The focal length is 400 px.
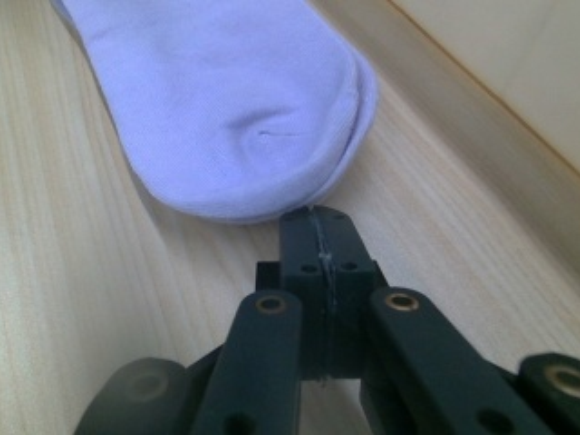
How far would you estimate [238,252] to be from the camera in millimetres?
117

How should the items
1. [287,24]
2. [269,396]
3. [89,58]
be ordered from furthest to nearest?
[89,58] → [287,24] → [269,396]

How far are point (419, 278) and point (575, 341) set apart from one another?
41 millimetres

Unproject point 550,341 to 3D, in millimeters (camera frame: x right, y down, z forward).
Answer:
(67, 32, 103)

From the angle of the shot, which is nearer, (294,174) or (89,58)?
(294,174)

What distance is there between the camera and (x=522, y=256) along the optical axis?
0.114 meters

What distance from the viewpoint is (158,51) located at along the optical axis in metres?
0.141

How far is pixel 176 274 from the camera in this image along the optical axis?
4.48 inches

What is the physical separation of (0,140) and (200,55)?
7.9 centimetres

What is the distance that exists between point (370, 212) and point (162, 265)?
0.212 ft

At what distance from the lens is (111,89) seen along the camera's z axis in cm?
13.9

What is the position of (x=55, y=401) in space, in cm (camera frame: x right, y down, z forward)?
(-6.0, 4.7, 9.8)

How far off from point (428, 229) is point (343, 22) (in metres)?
0.097

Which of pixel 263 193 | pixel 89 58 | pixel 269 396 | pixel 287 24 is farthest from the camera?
pixel 89 58

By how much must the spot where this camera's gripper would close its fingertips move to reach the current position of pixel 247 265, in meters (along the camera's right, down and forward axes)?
(-0.017, 0.008, 0.002)

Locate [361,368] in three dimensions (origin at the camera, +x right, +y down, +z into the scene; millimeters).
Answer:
(13, 27, 71)

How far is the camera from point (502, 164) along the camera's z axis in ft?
0.421

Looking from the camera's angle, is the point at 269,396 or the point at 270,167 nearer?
the point at 269,396

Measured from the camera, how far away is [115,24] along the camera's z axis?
153 mm

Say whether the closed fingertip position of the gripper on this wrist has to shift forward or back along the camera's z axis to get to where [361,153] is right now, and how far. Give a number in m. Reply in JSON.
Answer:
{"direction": "forward", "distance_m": 0.019}

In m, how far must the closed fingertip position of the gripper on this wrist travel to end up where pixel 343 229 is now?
0.031

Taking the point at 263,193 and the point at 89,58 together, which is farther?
the point at 89,58

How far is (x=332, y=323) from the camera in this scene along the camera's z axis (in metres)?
0.069

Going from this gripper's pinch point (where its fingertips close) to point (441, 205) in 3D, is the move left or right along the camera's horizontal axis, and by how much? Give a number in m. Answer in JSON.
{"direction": "right", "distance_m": 0.041}

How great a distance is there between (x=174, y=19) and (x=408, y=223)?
0.115 meters

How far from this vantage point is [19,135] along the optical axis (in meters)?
0.139

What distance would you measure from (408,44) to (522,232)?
0.278 feet
